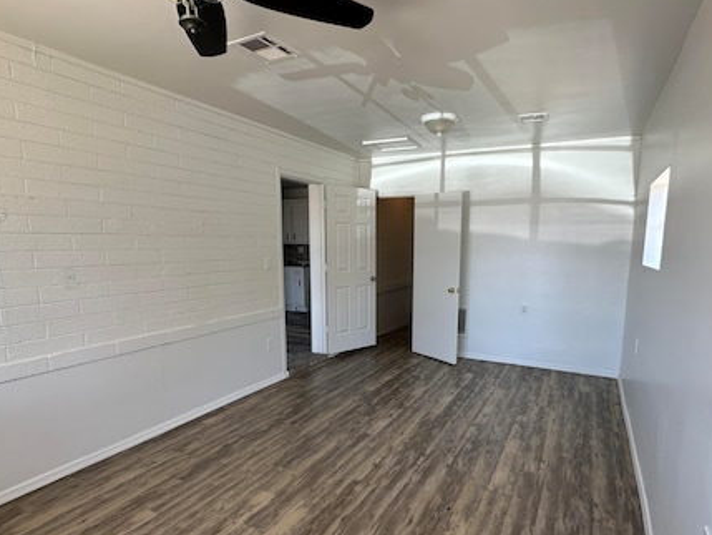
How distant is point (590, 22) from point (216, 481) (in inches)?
127

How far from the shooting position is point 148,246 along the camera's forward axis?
127 inches

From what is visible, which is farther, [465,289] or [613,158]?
[465,289]

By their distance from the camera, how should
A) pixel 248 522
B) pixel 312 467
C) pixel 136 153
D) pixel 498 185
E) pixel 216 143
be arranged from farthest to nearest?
pixel 498 185 → pixel 216 143 → pixel 136 153 → pixel 312 467 → pixel 248 522

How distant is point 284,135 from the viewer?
444cm

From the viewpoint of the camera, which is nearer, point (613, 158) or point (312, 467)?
point (312, 467)

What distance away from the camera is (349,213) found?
17.6 ft

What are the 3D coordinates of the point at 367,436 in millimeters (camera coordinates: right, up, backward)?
(97, -1280, -3092)

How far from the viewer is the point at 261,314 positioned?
4.17 m

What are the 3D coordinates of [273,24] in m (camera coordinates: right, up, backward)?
(-0.40, 1.19, -2.31)

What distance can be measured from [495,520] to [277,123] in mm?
3607

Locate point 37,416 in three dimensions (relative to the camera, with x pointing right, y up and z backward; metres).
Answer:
(-1.84, -0.88, -2.57)

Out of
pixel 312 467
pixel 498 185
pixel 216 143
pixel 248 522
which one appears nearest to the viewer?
pixel 248 522

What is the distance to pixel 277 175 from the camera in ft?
14.4

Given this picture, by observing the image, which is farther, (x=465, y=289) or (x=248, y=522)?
(x=465, y=289)

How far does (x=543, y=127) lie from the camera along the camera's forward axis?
3.98 meters

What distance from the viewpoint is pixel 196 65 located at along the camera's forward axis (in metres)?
2.89

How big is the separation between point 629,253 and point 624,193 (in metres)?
0.61

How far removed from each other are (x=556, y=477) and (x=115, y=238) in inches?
129

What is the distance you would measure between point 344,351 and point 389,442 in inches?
95.6

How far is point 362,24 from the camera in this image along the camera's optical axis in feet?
5.83

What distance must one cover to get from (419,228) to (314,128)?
1757mm

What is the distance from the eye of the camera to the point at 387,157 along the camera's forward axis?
558 cm
